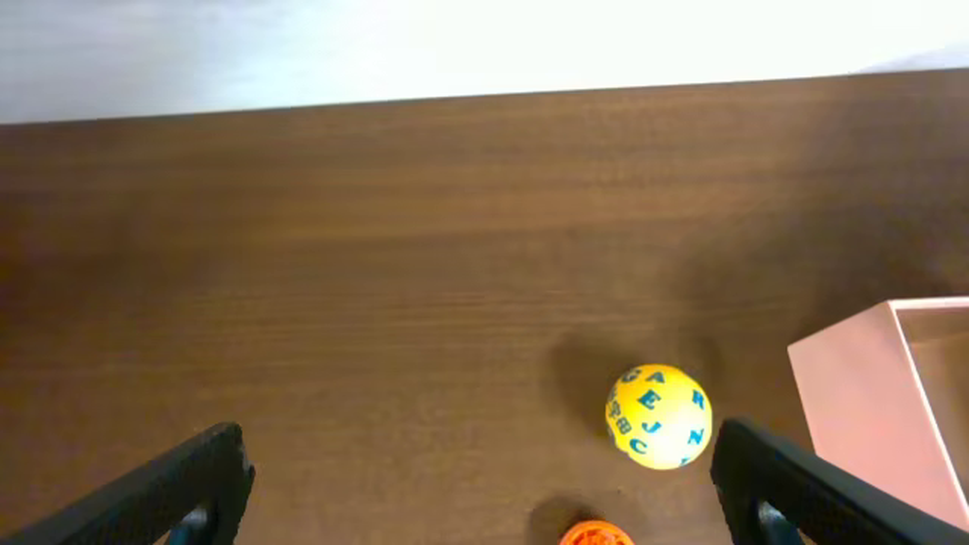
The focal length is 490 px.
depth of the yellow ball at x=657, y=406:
30.0 centimetres
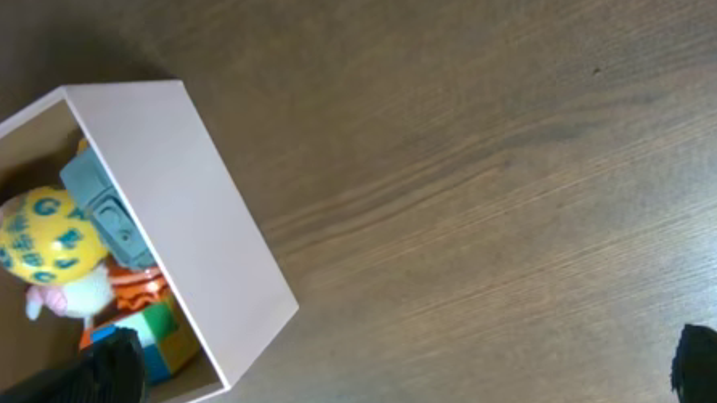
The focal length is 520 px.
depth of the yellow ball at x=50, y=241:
31.8 centimetres
